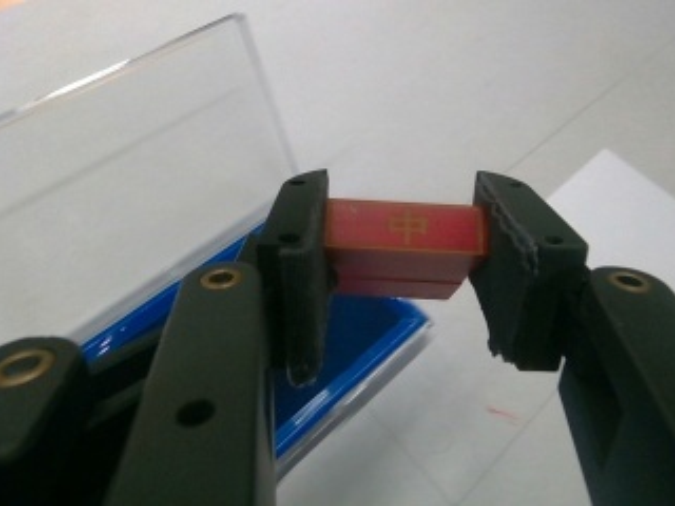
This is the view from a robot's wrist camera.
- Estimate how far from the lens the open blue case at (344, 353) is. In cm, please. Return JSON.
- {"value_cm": 18.4}
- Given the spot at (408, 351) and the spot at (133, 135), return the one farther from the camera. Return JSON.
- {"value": "spot at (133, 135)"}
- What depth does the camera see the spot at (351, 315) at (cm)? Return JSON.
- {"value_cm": 19.3}
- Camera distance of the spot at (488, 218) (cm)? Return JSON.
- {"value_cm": 10.0}
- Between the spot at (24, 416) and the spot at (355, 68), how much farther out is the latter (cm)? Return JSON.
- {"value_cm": 23.6}
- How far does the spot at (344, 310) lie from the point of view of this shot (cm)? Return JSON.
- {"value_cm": 19.4}
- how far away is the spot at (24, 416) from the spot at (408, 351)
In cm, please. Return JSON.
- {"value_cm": 16.2}
